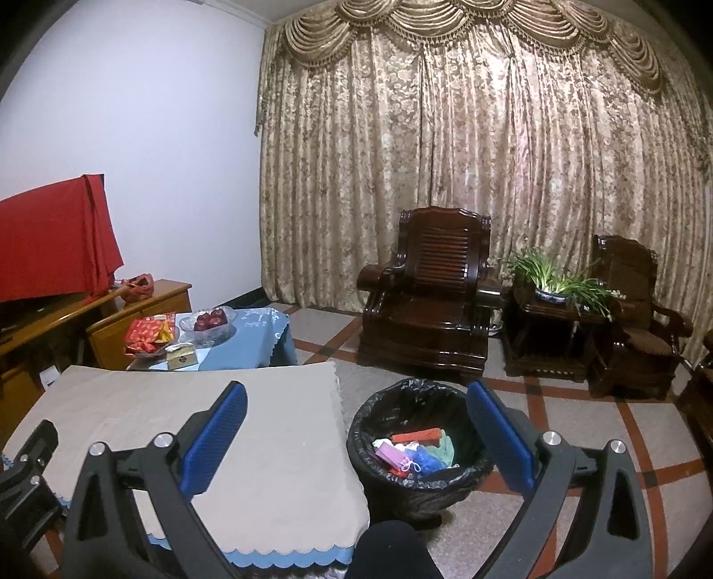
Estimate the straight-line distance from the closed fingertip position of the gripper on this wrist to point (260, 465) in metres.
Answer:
0.529

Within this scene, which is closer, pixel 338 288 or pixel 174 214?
pixel 174 214

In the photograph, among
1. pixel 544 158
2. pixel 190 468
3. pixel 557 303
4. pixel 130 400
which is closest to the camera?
pixel 190 468

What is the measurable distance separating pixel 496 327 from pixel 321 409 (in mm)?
1844

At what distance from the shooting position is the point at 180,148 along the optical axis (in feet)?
5.373

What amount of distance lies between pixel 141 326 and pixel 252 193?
2121 millimetres

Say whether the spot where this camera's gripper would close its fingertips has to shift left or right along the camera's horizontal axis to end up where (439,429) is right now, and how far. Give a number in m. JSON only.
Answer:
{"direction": "right", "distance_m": 0.211}

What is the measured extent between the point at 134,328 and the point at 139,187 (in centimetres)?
128.4

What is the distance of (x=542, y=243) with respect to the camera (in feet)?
5.668

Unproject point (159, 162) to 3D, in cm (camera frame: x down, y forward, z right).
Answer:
(-110.4, 150.2, -153.9)

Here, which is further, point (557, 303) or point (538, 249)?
point (538, 249)

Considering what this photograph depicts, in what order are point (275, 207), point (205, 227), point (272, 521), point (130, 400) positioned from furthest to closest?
1. point (275, 207)
2. point (205, 227)
3. point (130, 400)
4. point (272, 521)

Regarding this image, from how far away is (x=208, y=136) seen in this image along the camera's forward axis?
1.868 m

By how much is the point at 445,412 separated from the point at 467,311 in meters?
1.189

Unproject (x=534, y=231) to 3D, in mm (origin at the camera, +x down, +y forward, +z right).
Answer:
(-559, 1735, 1360)

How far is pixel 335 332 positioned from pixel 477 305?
123.4cm

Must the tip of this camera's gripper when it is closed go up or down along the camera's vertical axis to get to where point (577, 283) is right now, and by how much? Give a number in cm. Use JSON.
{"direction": "up", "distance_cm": 17.2}

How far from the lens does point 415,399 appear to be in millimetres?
701

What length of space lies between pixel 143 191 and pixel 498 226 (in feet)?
9.018

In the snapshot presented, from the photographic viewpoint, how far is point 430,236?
6.542 feet

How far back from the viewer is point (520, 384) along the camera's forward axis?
1.455 meters

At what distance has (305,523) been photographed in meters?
0.371

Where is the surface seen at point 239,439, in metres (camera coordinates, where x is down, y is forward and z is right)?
(0.329, 0.562, -0.285)

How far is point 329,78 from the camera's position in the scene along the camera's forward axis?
1986mm

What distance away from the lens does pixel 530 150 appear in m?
1.559

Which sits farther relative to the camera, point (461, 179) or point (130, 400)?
point (461, 179)

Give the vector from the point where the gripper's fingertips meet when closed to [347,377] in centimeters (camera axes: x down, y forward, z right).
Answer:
(41.7, 152.6, -6.1)
